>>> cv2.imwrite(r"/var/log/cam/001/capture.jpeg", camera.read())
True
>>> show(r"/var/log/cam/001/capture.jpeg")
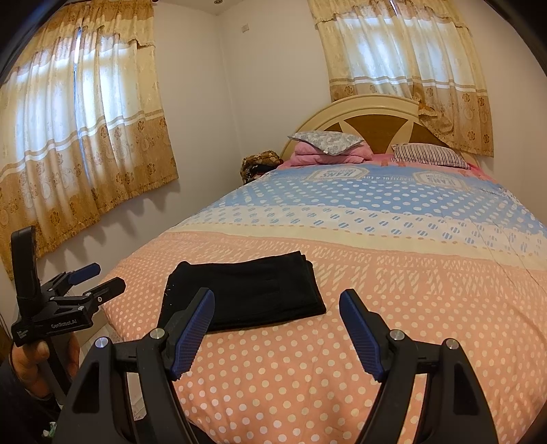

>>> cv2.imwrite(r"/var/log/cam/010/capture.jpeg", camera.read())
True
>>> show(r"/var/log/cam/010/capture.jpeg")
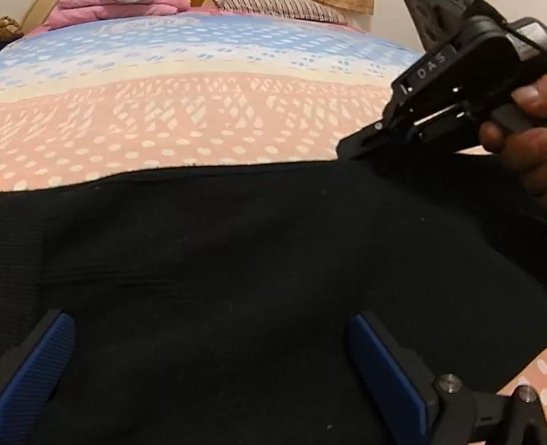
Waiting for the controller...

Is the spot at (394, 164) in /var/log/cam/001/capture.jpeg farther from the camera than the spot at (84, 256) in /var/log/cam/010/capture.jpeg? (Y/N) Y
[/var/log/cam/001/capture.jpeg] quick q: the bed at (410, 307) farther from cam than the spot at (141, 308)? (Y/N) N
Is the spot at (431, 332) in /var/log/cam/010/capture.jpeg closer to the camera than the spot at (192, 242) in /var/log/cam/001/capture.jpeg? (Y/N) Y
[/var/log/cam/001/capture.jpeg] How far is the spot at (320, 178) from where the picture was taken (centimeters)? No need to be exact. approximately 107 cm
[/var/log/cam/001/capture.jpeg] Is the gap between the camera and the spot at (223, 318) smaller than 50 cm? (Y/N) Y
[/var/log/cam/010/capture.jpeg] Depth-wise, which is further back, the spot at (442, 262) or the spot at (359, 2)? the spot at (359, 2)
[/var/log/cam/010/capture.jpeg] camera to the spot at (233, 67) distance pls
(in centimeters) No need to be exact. approximately 39 cm
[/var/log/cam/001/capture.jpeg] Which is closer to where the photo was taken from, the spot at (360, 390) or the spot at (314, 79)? the spot at (360, 390)
